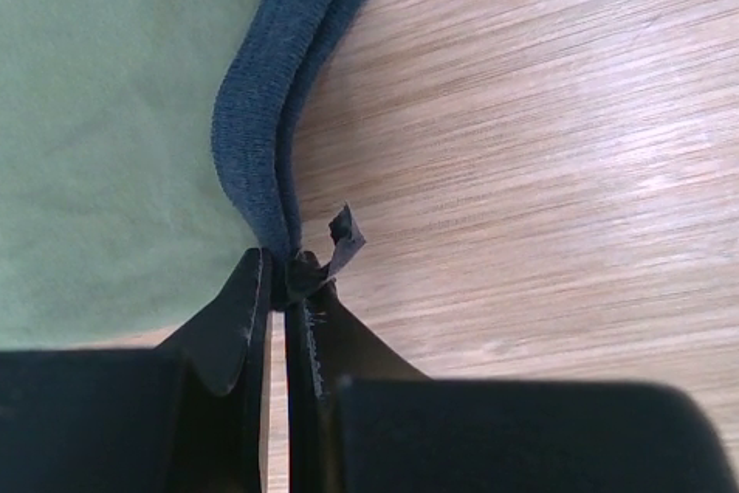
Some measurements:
**Question:** How much lateral travel brings the tool tip in line with the green cloth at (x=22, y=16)? Tell me briefly.
**Answer:** That's 7.2 centimetres left.

**Question:** With 13 centimetres more along my pointing direction, would I still be short of the green cloth? (Y/N)
**Answer:** N.

